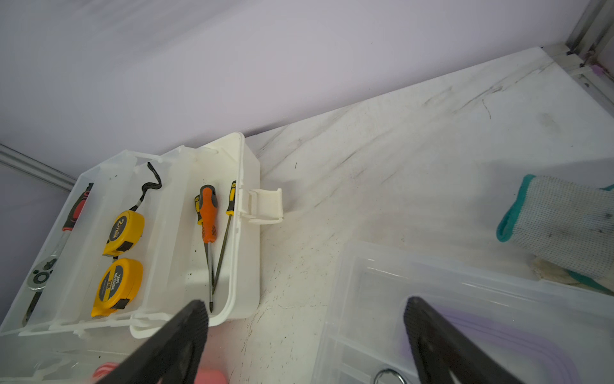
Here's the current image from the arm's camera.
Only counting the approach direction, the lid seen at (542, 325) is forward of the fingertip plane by 0.064 metres.
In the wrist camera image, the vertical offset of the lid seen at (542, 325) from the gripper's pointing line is 0.106 metres down.
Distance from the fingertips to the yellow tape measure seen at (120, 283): 0.321 metres.
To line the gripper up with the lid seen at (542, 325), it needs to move 0.220 metres to the right.
